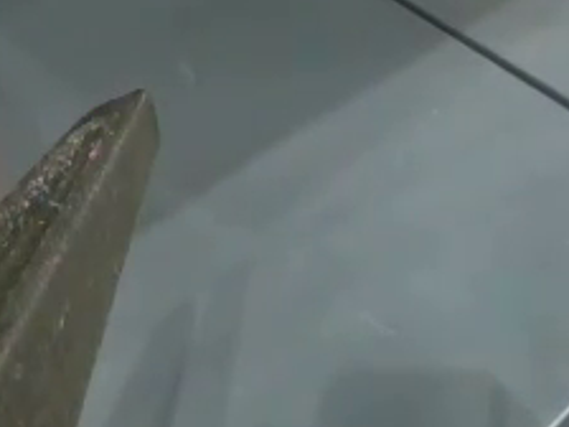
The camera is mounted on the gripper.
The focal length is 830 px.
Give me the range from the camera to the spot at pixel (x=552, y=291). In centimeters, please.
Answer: 21.8 centimeters
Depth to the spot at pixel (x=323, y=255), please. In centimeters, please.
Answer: 23.3 centimeters
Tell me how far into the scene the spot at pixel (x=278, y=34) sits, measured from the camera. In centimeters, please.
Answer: 29.4 centimeters
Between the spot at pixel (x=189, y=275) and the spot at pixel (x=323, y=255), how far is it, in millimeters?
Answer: 37 millimeters
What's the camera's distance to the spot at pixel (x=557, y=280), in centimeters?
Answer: 21.9 centimeters
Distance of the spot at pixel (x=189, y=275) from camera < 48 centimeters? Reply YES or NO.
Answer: YES
